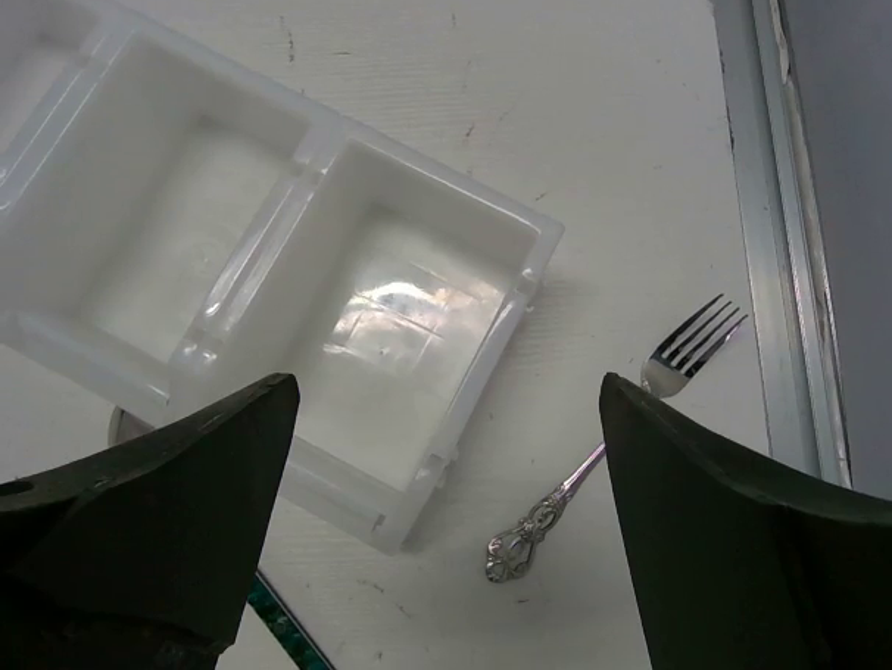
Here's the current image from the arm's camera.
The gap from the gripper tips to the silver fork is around twenty-three centimetres.
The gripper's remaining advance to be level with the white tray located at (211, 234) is eighteen centimetres.
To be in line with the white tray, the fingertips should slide fifteen centimetres to the left.
